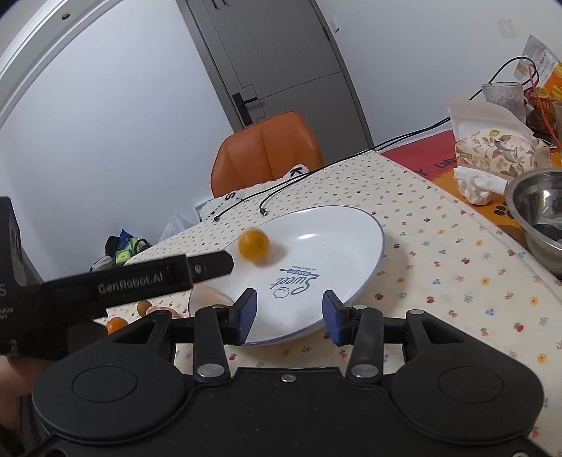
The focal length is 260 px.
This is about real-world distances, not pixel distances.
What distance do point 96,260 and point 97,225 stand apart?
0.364m

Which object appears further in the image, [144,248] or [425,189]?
[144,248]

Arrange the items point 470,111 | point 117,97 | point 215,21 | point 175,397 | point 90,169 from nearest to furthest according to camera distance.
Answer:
point 175,397, point 470,111, point 215,21, point 117,97, point 90,169

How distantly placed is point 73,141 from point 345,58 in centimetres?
212.7

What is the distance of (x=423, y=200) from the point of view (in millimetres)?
309

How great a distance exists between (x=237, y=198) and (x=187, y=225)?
2.996 ft

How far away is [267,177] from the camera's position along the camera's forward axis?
1.012 m

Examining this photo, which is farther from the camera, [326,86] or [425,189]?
[326,86]

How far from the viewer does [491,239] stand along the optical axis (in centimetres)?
19.6

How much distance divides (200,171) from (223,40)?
932mm

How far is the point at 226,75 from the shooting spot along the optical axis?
1.466 meters

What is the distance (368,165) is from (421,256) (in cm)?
32.2

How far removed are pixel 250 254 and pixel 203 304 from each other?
0.089 metres

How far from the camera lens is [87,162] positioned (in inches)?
61.16

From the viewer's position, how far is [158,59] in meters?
1.347

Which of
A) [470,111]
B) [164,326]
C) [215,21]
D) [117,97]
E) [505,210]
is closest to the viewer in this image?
[164,326]

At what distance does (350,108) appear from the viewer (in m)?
1.642

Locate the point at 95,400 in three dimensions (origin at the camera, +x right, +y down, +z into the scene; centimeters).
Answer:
(-4.2, 3.6, 3.6)

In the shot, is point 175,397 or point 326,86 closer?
point 175,397

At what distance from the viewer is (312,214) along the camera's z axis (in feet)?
1.062

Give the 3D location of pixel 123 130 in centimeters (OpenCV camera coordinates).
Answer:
(-119.8, -74.2, 151.3)

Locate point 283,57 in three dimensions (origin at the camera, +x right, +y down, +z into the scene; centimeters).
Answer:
(-3.6, -115.4, 145.5)

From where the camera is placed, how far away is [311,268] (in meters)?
0.280
